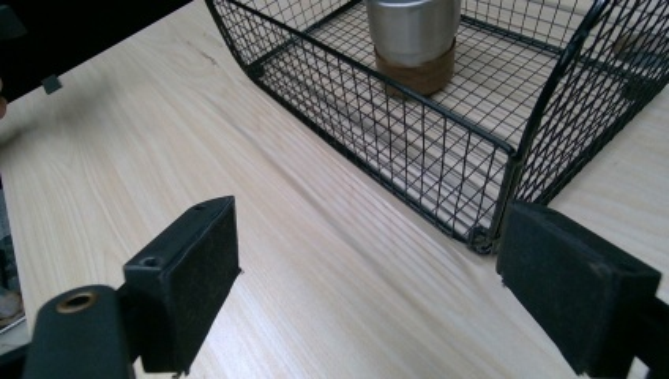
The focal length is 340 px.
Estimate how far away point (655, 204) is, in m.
0.214
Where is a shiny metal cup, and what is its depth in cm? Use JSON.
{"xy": [414, 26], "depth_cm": 24.5}
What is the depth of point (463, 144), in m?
0.268
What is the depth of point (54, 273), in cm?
28.4
